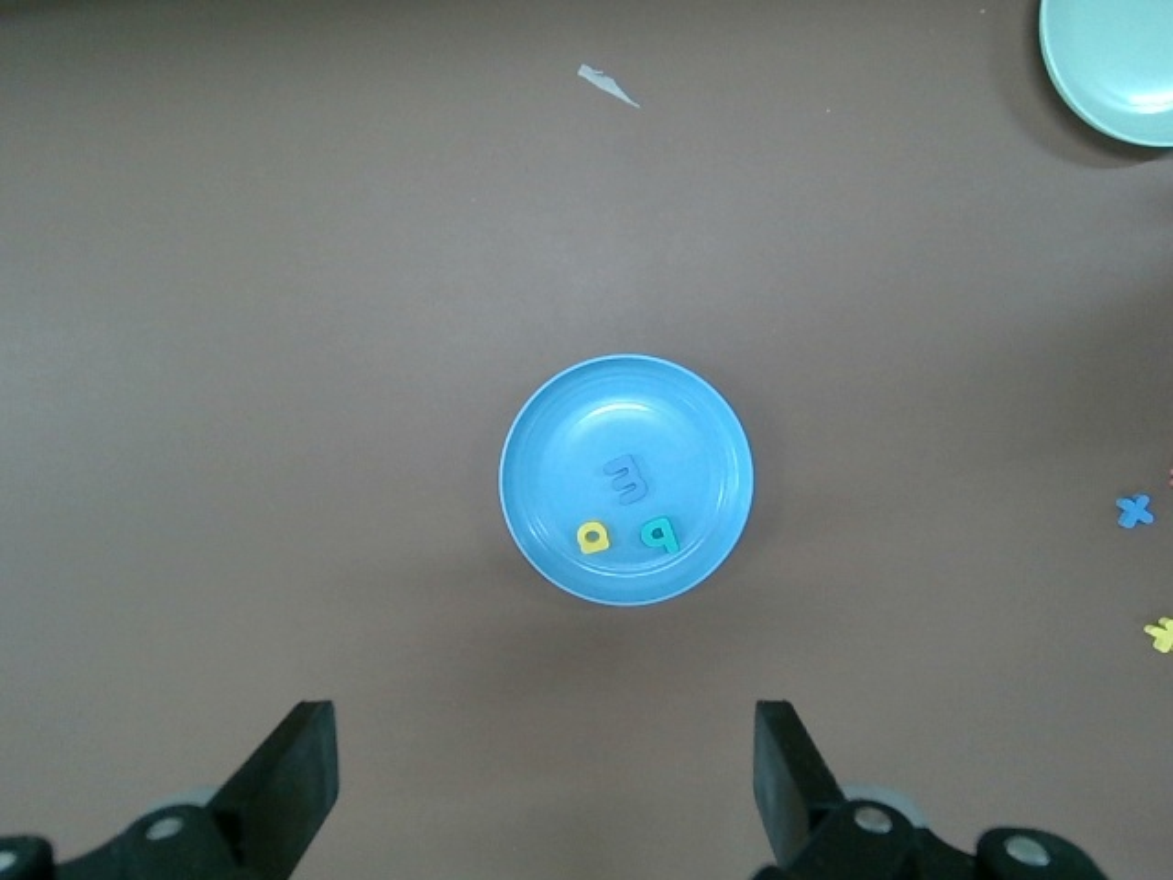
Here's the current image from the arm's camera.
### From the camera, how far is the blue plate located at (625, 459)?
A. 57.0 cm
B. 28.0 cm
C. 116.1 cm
A.

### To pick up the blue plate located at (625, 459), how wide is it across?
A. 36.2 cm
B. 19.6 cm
B.

